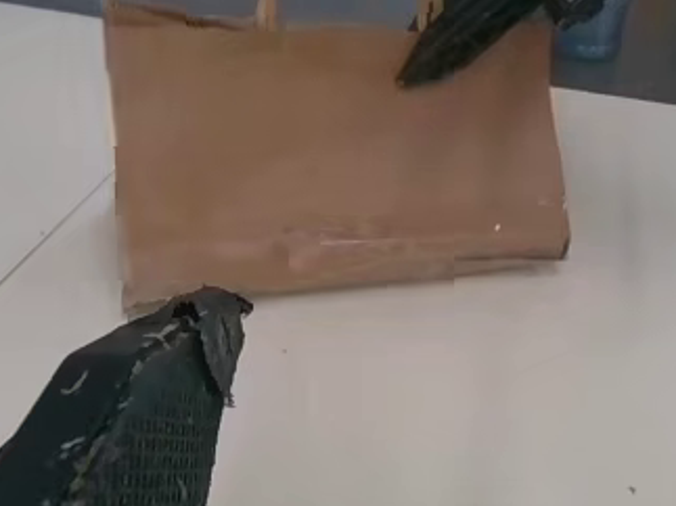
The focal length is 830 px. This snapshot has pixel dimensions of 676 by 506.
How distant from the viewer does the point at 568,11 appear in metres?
0.317

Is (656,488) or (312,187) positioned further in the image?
(312,187)

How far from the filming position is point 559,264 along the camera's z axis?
398 millimetres

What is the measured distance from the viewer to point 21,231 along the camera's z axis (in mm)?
426

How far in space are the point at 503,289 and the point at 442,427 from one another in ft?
0.287

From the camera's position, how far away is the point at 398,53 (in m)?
0.366

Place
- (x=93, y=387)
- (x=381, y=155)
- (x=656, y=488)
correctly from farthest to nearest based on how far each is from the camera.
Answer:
(x=381, y=155), (x=656, y=488), (x=93, y=387)

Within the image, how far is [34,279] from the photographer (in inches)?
15.62

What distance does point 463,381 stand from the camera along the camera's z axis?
1.120ft

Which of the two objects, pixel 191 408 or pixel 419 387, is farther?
pixel 419 387

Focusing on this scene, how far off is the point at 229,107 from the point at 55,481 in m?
0.317

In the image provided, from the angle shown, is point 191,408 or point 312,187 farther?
point 312,187

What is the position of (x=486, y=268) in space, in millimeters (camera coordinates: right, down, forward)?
(72, 7, 392)

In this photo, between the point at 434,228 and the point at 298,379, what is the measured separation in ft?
0.326

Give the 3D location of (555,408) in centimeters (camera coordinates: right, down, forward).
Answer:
(8.9, 6.4, 32.9)

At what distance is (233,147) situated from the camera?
375 millimetres

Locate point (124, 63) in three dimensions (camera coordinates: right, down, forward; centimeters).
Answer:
(-8.9, -8.1, 36.5)

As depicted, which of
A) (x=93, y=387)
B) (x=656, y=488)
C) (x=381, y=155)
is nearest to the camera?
(x=93, y=387)

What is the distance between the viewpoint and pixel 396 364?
349 millimetres

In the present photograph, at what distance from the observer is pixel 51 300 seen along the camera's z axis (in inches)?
15.21

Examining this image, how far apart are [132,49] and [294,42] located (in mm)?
68

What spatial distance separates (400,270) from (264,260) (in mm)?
62
